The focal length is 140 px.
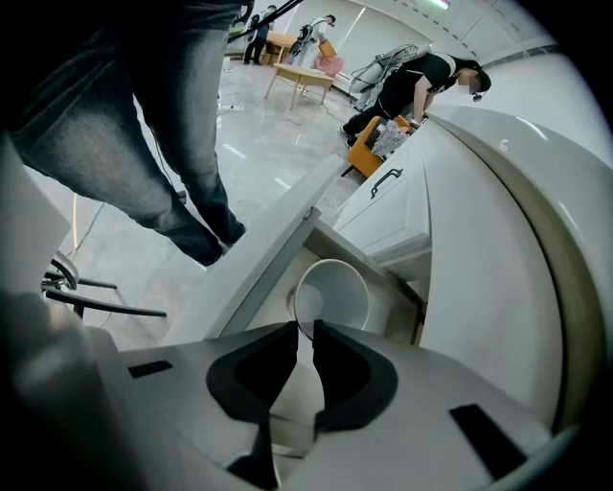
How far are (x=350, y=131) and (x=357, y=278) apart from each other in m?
1.965

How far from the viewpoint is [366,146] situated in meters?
0.827

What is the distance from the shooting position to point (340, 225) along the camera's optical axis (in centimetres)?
58.7

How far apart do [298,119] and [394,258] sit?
185.3 centimetres

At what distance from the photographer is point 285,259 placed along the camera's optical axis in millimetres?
152

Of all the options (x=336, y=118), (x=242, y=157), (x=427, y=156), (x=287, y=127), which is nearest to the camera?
(x=427, y=156)

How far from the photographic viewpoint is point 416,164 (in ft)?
0.879

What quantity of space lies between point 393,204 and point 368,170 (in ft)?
2.950

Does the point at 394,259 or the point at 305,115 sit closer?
the point at 394,259

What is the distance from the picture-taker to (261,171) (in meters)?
0.941

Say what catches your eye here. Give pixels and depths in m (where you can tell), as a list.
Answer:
- white cup [335,292]: 0.131 m
- open drawer [273,258]

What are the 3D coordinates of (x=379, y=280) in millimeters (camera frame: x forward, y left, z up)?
(191, -106, -45)

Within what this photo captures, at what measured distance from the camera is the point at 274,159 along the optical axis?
1005 mm

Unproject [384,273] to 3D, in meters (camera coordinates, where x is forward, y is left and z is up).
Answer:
(0.189, -0.112, -0.036)

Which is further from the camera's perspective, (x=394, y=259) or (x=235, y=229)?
(x=235, y=229)

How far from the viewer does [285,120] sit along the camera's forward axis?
4.041ft

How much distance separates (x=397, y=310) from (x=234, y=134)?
1.555 meters

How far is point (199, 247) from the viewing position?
532 millimetres
